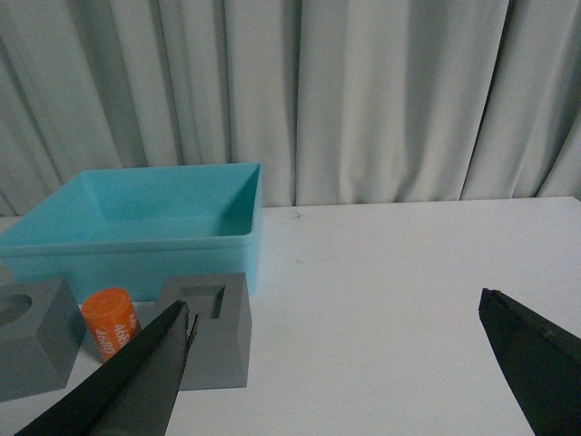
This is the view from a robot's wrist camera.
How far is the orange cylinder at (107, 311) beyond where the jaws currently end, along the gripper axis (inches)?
7.3 in

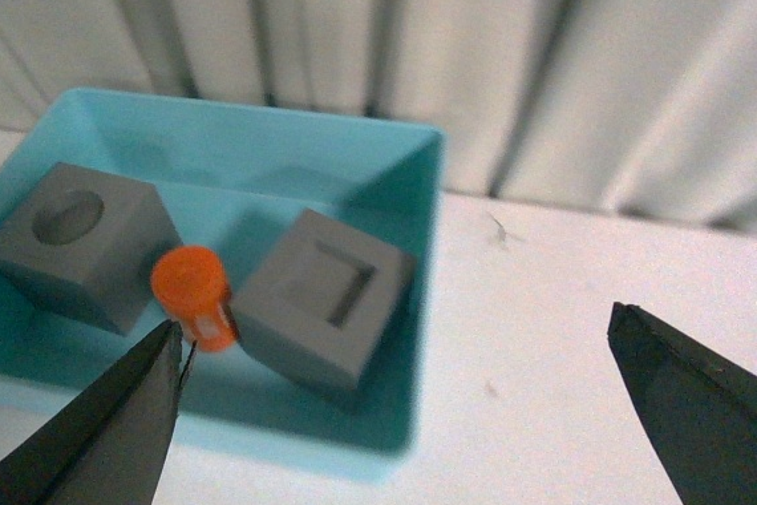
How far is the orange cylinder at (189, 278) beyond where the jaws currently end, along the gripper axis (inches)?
7.7 in

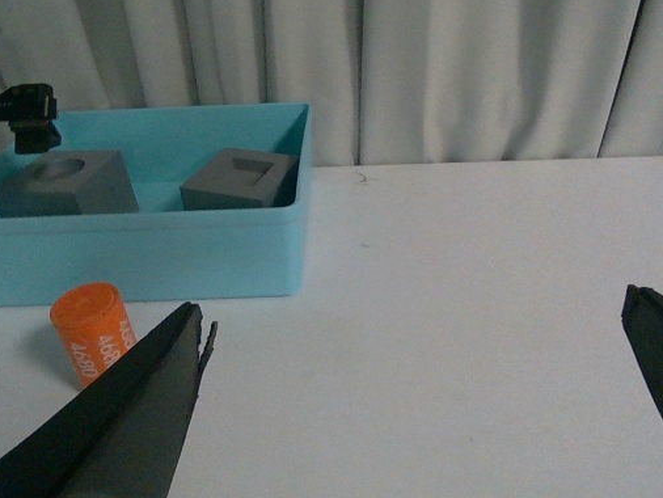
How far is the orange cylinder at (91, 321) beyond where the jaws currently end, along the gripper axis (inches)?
7.2 in

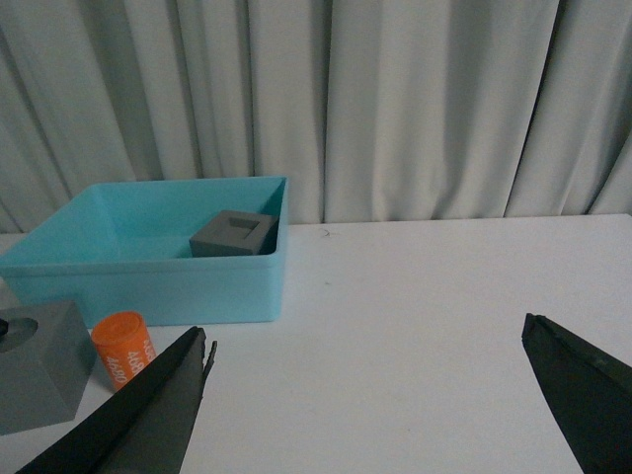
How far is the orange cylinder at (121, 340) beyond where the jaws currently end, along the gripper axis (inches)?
7.2 in

